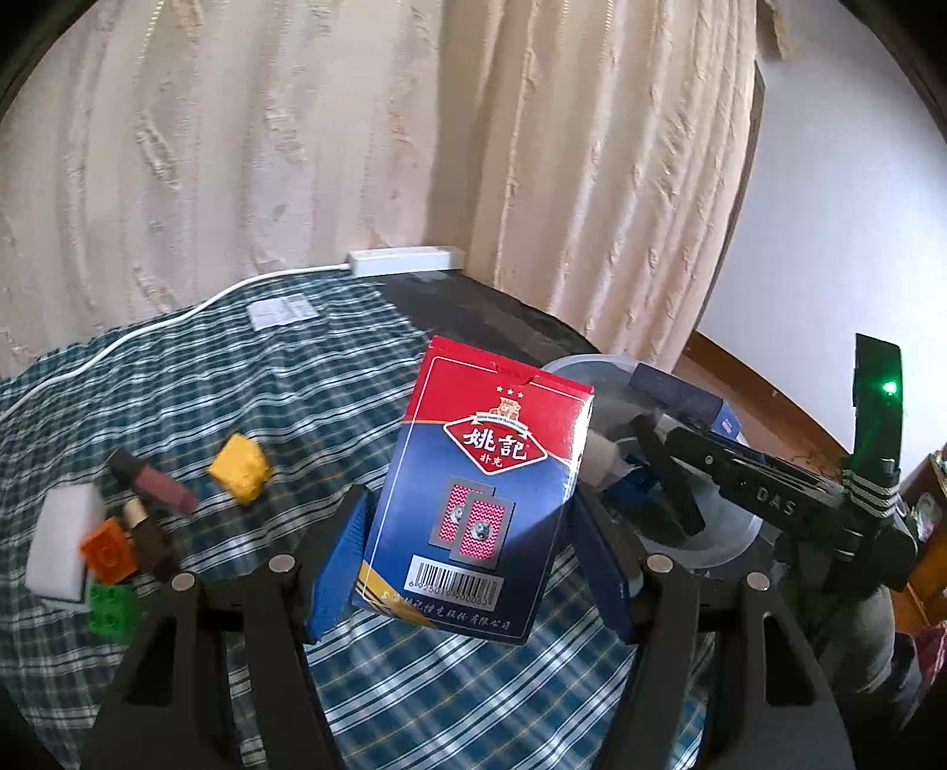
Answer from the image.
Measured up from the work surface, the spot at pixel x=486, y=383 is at 13 centimeters.
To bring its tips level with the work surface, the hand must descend 8 centimeters.
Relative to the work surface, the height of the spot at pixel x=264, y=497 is 0 centimeters.
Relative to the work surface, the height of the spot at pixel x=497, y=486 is 11 centimeters.
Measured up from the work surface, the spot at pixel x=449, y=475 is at 11 centimeters.
